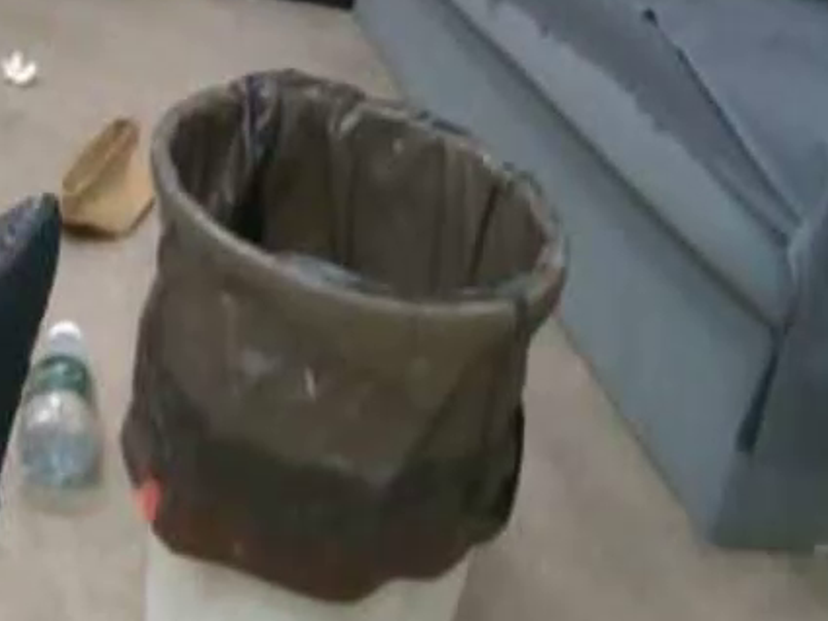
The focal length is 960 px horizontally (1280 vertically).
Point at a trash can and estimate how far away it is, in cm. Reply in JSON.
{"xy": [373, 468], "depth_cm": 46.4}
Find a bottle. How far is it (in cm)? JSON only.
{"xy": [61, 429], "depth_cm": 68.7}
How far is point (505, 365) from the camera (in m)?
0.480
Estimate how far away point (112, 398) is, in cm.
80.2
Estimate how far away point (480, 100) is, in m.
1.293
